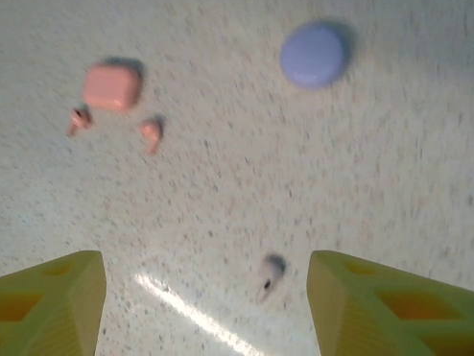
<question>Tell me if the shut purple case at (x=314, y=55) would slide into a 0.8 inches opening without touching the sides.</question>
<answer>No</answer>
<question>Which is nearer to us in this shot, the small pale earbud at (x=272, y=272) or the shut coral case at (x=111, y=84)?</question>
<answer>The small pale earbud</answer>
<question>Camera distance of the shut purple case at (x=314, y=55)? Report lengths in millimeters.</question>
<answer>275 millimeters</answer>
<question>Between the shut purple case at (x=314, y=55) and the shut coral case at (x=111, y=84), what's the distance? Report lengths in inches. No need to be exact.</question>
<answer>7 inches</answer>
